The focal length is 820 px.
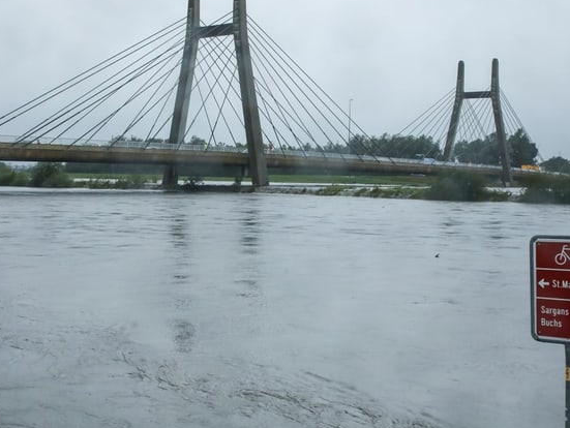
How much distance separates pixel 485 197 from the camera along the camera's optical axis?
2161 inches

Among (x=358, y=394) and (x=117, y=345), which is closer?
(x=358, y=394)

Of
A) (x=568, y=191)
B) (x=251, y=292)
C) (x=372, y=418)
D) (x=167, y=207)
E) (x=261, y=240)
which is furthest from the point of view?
(x=568, y=191)

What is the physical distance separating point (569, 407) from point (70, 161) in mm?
59153

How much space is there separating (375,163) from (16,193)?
29413mm

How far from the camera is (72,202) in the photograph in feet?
150

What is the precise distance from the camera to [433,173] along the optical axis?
72.4 metres

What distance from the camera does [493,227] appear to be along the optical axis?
87.5 ft

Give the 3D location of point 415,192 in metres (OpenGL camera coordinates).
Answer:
(9.24, 1.50, -58.28)

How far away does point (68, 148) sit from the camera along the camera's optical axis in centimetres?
6008

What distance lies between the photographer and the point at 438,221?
98.3 ft

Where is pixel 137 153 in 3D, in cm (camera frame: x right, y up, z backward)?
(-1128, 462, -6242)

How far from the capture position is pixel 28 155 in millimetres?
58447

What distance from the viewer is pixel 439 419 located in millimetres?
5817

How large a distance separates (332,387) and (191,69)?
60.5m

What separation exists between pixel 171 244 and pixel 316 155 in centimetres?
5076

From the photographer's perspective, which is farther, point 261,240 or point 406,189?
point 406,189

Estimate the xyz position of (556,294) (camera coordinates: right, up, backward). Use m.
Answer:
(1.55, -0.46, -4.71)

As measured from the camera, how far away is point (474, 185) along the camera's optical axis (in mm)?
55078

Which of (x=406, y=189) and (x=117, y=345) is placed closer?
(x=117, y=345)

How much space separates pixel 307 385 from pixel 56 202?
41121mm

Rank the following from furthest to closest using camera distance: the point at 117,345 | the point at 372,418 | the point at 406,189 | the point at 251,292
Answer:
the point at 406,189, the point at 251,292, the point at 117,345, the point at 372,418

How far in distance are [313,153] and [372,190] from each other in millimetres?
10121
